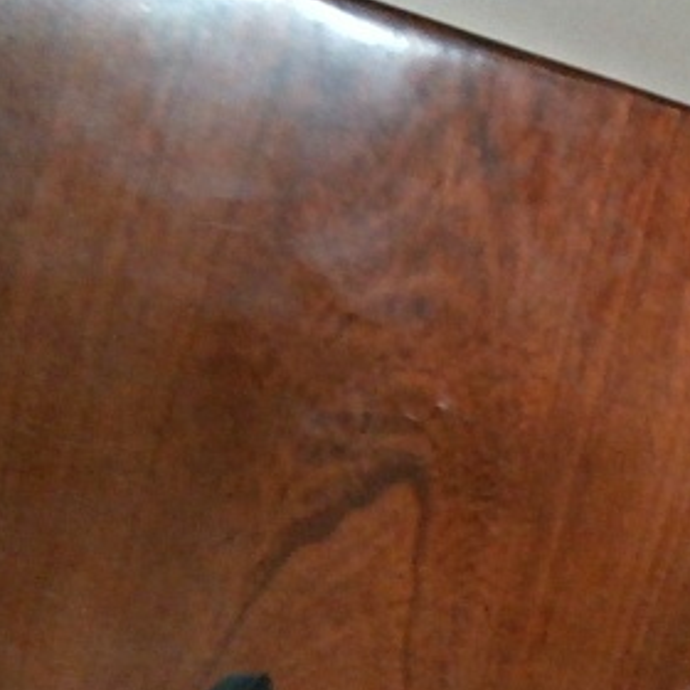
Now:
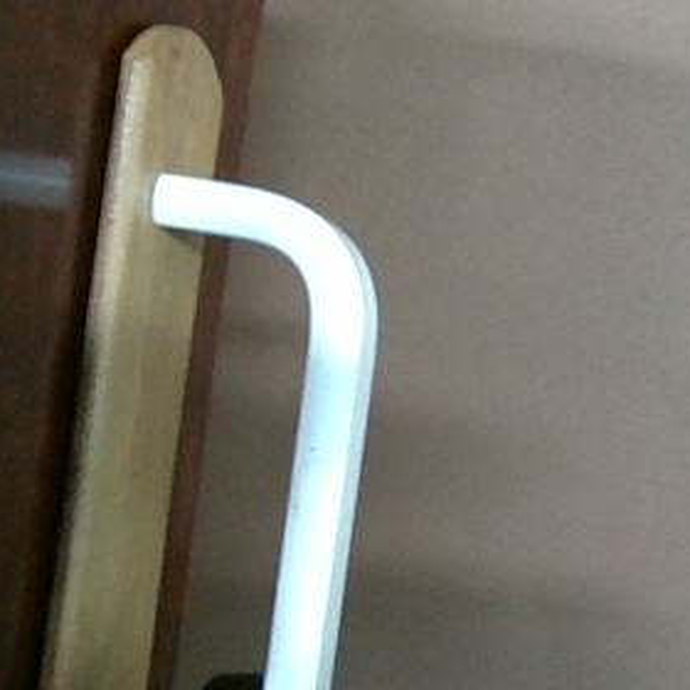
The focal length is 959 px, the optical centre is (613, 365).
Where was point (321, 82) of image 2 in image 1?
out of view
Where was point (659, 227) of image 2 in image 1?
out of view
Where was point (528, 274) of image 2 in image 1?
out of view
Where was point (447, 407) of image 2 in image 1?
out of view
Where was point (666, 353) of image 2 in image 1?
out of view
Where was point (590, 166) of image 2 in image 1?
out of view
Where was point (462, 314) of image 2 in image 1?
out of view
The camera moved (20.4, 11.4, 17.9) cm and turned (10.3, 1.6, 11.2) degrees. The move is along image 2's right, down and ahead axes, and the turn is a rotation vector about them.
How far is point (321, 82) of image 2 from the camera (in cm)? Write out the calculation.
Match in image 1: out of view, so can't triangulate
Estimated depth ≈ 28.4 cm
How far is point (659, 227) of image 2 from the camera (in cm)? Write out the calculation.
Match in image 1: out of view, so can't triangulate
Estimated depth ≈ 28.3 cm
